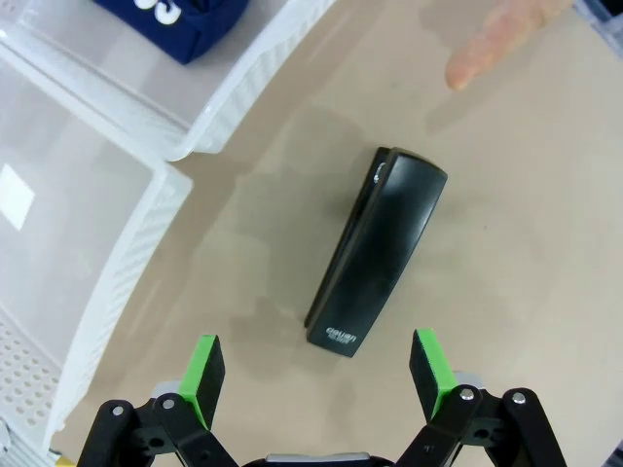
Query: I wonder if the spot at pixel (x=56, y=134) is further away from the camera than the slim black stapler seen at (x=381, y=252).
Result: yes
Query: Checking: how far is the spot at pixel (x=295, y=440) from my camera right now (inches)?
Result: It's 8.9 inches away.
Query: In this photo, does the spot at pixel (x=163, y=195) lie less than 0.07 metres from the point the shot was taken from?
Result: no
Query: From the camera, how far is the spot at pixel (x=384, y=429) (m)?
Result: Its depth is about 0.226 metres.
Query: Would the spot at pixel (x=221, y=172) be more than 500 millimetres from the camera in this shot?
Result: no
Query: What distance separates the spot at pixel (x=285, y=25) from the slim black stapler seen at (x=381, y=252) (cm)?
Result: Somewhere around 11.1 centimetres.
